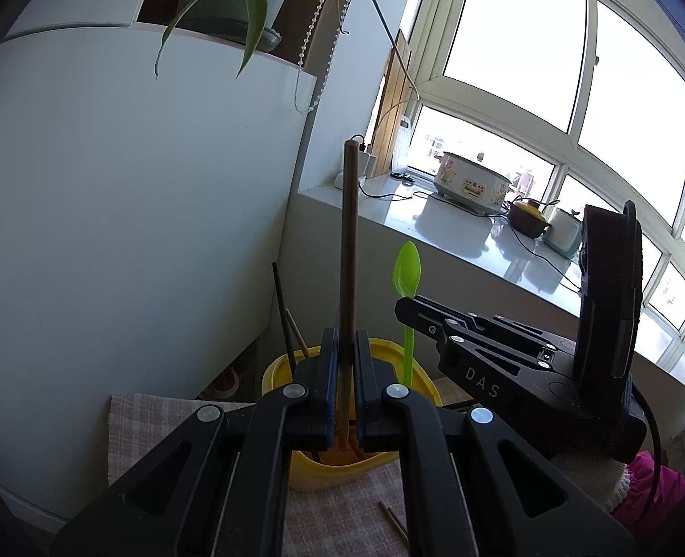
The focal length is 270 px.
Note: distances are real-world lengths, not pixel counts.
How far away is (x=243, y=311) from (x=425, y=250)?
0.329 m

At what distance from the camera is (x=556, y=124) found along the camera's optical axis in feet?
2.376

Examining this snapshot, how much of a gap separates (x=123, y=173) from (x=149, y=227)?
6.5 cm

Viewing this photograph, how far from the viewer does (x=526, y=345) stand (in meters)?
0.142

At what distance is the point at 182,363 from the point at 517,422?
1.335 ft

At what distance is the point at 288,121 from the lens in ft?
1.121

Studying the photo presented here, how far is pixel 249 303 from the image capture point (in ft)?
1.581

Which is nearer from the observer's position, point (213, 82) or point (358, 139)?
point (213, 82)

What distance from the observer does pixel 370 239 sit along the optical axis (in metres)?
0.435

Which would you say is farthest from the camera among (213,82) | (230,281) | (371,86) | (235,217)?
(371,86)

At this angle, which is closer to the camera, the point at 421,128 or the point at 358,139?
the point at 358,139

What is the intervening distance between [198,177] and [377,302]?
0.346m

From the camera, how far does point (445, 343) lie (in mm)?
134

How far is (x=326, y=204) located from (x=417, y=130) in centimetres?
81.9

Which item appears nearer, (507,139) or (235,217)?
(235,217)

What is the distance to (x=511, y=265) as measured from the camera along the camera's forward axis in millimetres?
459

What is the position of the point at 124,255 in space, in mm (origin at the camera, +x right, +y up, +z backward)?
(-202, 19, -195)

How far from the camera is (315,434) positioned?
0.067m

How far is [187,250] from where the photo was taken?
279mm

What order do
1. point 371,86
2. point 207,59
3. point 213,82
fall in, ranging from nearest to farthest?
point 207,59 < point 213,82 < point 371,86

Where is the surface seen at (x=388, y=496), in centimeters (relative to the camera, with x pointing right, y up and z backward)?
(5.2, -25.4, -24.1)

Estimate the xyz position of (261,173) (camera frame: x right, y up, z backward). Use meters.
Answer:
(-0.112, 0.143, -0.347)

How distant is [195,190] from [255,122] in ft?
0.369
